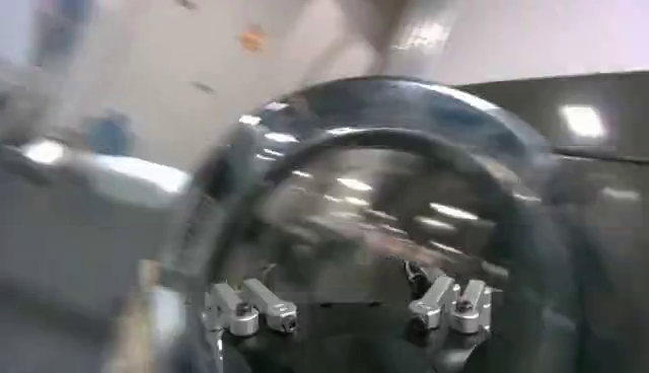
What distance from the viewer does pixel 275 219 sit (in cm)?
21.2
